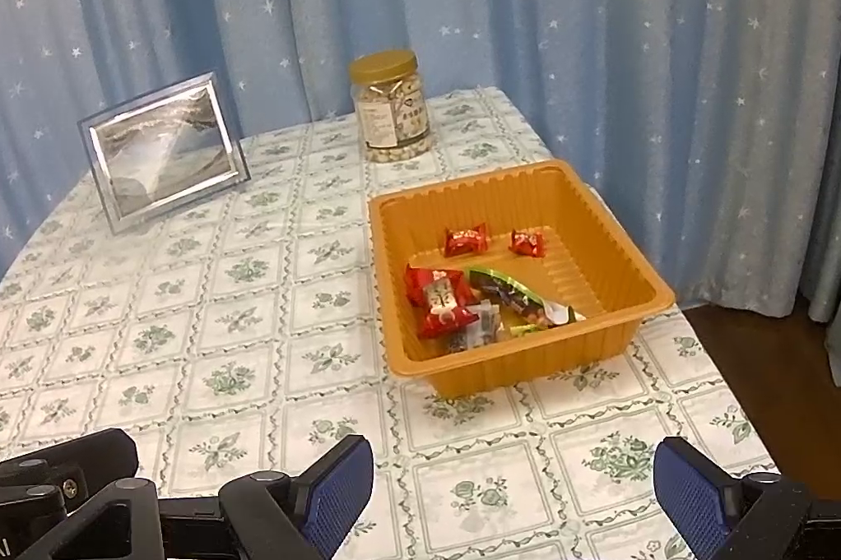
Can you tell me whether the red candy at x=526, y=241 or the gold lid is closer to the camera? Answer in a sentence.
In the comparison between the red candy at x=526, y=241 and the gold lid, the closer to the camera is the red candy.
How wide must the gripper open to fit around the orange tray in cm? Round it. Answer in a sentence.
The physical width of the orange tray comes out to 21 cm.
Camera-to-orange tray range in cm? Round it. Answer in a sentence.
The camera sees the orange tray at a depth of 57 cm.
